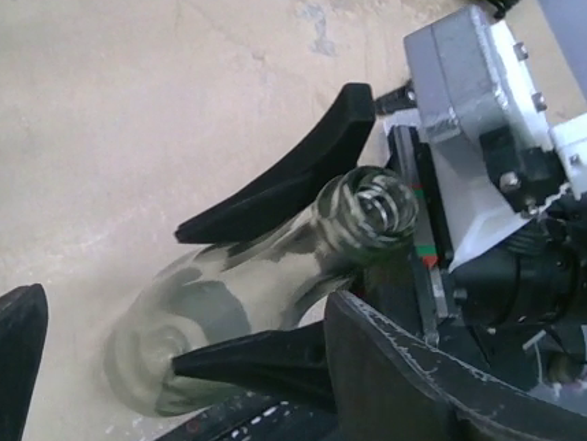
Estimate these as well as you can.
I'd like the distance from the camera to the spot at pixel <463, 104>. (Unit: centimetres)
17.1 centimetres
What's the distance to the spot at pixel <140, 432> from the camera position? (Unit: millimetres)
432 millimetres
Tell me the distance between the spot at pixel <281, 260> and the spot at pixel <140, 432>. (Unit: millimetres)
265 millimetres
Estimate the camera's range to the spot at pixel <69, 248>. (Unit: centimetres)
42.9 centimetres
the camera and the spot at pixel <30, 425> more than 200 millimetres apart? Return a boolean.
true
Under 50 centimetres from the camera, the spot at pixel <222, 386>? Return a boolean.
true
